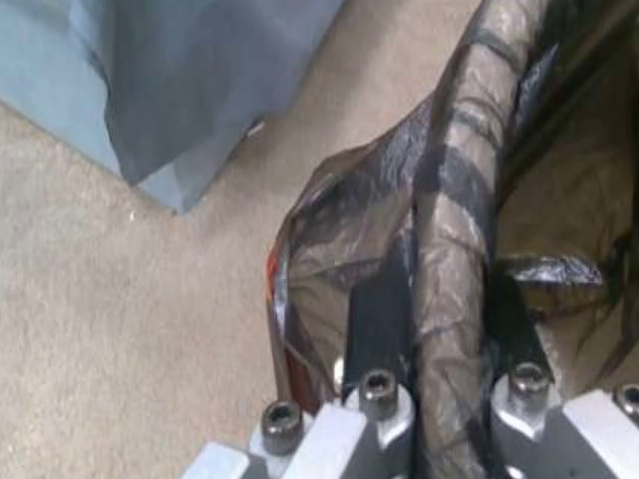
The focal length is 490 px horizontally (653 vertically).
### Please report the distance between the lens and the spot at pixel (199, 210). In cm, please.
That's 53.0 centimetres.

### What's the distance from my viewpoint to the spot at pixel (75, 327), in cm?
The spot at pixel (75, 327) sits about 45.8 centimetres away.

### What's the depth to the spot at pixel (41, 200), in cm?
I'd estimate 52.1 centimetres.

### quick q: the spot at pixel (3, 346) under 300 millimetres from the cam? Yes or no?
no

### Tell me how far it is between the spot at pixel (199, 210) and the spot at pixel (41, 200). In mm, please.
Around 148 millimetres, point to point.

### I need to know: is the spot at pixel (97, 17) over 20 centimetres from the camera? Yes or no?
yes

